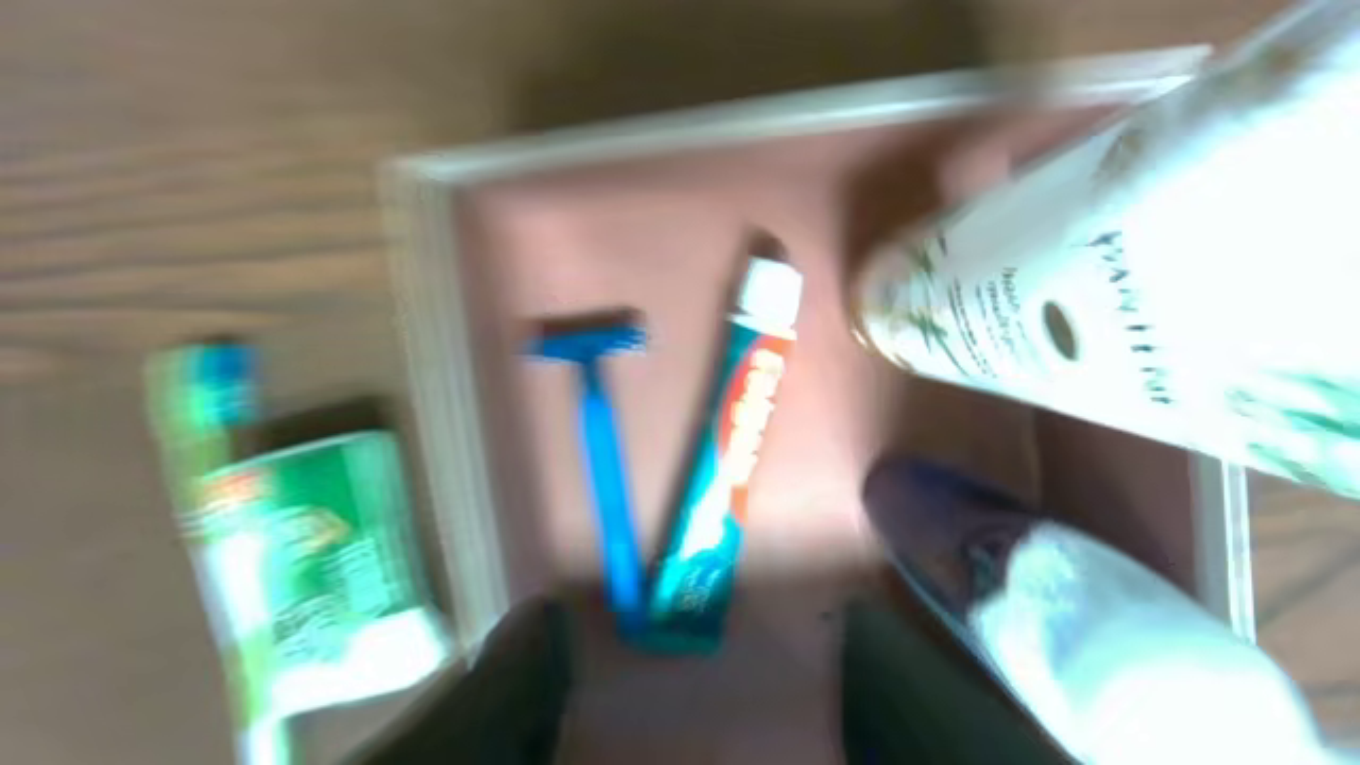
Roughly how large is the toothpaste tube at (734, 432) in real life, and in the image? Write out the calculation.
True size ≈ 15.1 cm
Opposite edges: (677, 650), (779, 261)
Size in pixels = √((779 - 677)² + (650 - 261)²) = 402 px
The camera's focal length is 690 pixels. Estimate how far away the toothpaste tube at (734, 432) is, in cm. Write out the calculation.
Depth = focal length · true size / size in pixels = 690 · 15.1 / 402 = 25.9 cm
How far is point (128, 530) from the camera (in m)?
0.25
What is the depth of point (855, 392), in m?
0.26
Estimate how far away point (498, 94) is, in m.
0.24
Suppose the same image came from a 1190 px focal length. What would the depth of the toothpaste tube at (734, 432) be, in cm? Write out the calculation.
Depth = focal length · true size / size in pixels = 1190 · 15.1 / 402 = 44.7 cm
